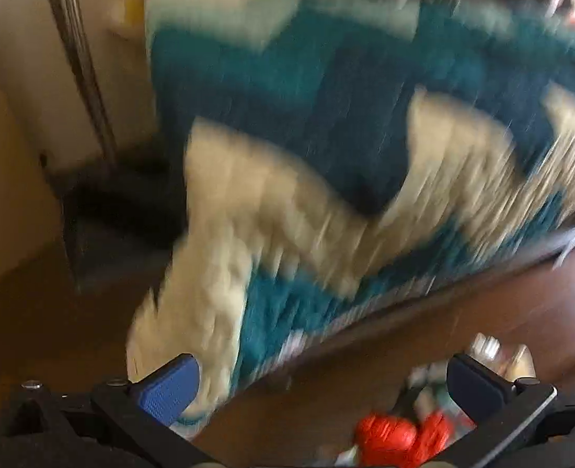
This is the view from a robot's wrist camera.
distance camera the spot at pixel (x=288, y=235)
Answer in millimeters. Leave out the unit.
220
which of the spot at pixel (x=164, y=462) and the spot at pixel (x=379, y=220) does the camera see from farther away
spot at pixel (x=379, y=220)
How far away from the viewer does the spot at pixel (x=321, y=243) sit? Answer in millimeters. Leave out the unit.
239
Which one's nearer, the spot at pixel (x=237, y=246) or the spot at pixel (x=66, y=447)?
spot at pixel (x=66, y=447)
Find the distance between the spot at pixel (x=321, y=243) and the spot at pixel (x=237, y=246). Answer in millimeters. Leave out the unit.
56
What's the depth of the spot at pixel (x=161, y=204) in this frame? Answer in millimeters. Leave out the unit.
628
